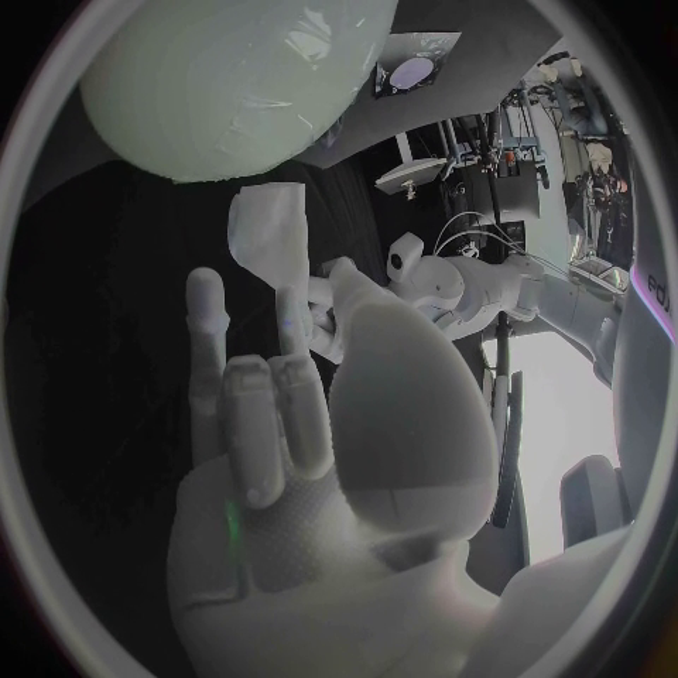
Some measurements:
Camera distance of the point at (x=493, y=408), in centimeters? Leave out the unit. 42.6
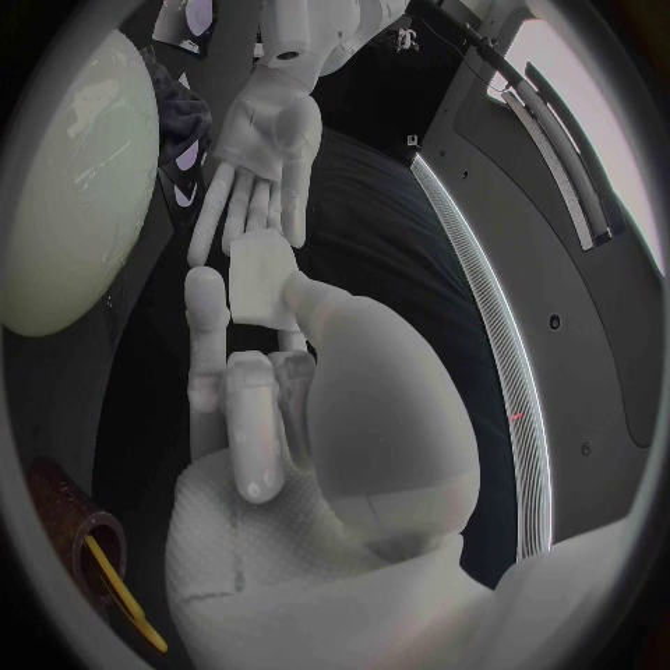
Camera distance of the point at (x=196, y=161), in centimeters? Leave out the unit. 25.0
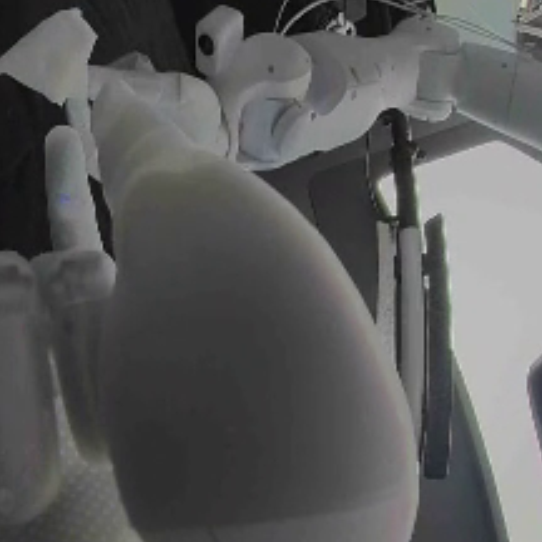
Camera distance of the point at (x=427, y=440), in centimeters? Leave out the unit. 53.5
